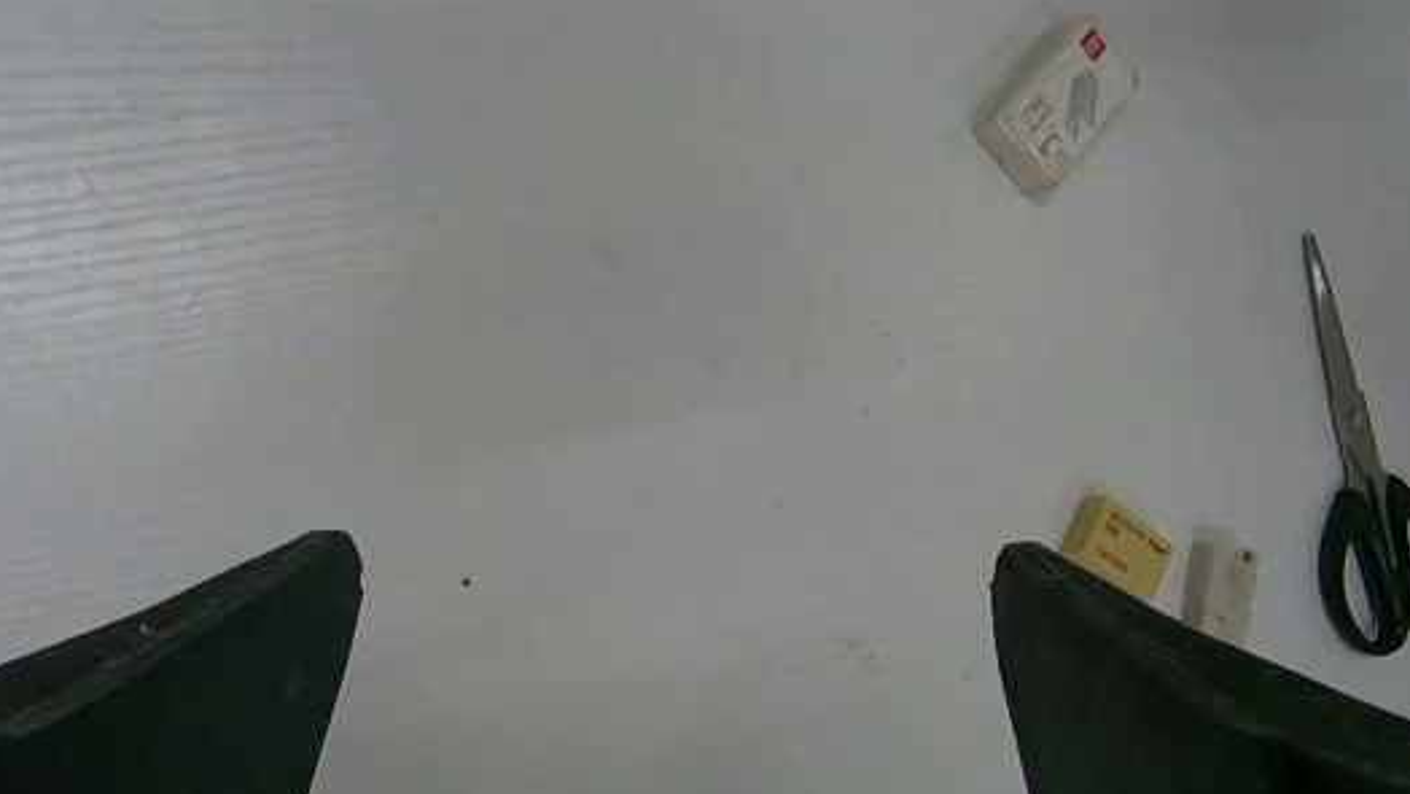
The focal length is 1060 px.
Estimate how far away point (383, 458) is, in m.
0.266
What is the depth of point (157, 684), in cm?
9.7
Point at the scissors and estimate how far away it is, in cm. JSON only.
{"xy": [1379, 510], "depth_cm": 38.7}
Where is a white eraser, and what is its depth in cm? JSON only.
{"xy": [1074, 84], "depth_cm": 33.3}
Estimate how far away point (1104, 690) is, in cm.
10.8
